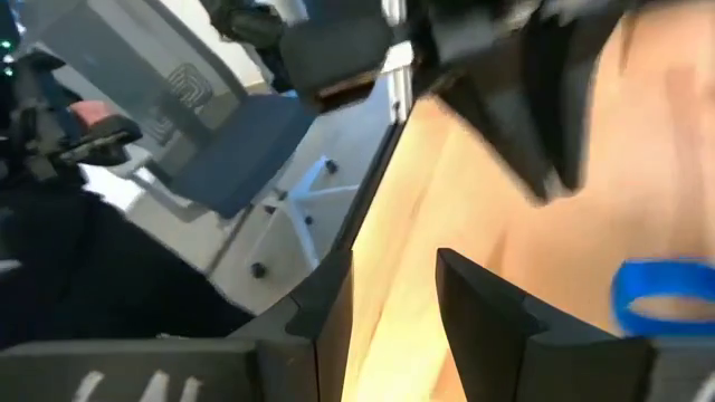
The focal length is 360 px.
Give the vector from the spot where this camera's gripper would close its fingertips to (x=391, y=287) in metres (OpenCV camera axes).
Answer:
(0.010, 0.046, 0.162)

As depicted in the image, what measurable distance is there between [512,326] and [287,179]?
1686 millimetres

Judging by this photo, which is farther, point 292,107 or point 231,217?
point 292,107

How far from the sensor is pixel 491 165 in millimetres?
297

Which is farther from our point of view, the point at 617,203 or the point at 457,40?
the point at 617,203

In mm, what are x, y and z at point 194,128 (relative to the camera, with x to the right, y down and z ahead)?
(-680, -293, 1451)

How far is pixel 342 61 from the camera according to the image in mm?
107

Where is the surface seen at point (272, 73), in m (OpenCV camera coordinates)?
(-0.147, -0.206, 0.577)

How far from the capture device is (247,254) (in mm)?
1780

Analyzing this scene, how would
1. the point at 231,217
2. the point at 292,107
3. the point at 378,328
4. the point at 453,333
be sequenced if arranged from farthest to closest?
the point at 292,107, the point at 231,217, the point at 378,328, the point at 453,333

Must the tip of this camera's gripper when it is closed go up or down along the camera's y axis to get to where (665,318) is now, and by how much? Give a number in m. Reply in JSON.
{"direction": "down", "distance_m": 0.041}

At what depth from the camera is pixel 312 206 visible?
69.62 inches

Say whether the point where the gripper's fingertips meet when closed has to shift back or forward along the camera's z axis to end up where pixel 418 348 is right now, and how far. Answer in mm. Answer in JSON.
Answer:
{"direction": "forward", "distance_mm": 124}

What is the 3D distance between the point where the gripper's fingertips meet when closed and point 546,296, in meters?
0.150

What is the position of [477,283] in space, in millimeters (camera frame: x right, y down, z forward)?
(25, 18, 79)

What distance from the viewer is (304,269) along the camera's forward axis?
1.531 metres

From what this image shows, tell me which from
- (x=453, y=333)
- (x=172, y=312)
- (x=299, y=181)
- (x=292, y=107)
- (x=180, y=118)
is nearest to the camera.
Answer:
(x=453, y=333)

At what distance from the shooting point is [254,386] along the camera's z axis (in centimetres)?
3.6

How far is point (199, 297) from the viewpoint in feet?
2.706

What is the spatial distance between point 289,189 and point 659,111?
1477mm

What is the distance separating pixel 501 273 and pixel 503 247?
19 millimetres

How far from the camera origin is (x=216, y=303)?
2.863 feet

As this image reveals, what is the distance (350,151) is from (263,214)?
1.879 ft

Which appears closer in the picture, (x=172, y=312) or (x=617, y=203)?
(x=617, y=203)

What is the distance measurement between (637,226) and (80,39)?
1521 mm

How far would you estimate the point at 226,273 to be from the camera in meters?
1.770

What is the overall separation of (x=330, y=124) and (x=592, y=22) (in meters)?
2.128
